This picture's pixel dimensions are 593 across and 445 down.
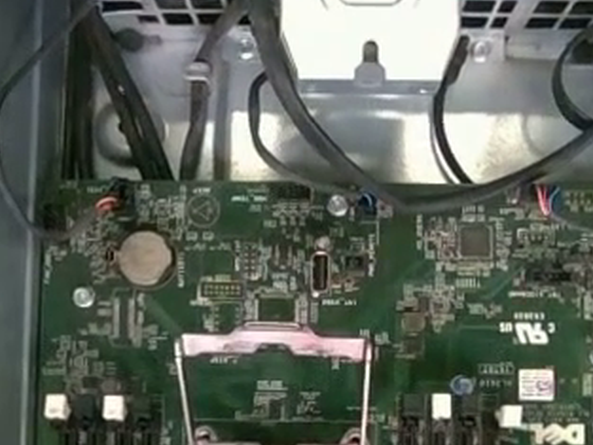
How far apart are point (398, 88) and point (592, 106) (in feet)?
0.411

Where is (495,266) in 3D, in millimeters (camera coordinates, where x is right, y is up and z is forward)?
(74, -16, 278)

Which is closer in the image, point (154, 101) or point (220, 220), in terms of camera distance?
point (220, 220)

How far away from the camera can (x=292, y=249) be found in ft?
0.926

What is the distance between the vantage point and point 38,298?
0.928 feet

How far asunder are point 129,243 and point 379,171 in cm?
10.0

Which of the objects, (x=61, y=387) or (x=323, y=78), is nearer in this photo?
(x=323, y=78)

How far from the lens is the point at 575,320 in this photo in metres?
0.273

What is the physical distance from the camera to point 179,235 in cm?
28.5

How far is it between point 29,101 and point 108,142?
0.036 m

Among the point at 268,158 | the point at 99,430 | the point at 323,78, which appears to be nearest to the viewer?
the point at 323,78

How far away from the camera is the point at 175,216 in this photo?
28.7cm

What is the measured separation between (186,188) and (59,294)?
62mm

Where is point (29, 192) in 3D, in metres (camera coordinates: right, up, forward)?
(-0.098, 0.011, 0.282)

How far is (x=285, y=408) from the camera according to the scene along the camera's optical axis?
27.2cm

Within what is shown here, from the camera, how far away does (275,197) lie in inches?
11.26

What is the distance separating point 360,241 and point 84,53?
0.135 meters

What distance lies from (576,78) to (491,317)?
0.104 meters

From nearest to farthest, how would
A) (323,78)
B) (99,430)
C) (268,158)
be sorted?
(323,78) < (99,430) < (268,158)

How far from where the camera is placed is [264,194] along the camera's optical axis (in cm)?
28.7

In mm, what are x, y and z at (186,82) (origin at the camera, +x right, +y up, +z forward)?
(-44, 56, 313)

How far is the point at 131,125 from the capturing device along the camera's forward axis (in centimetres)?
30.2
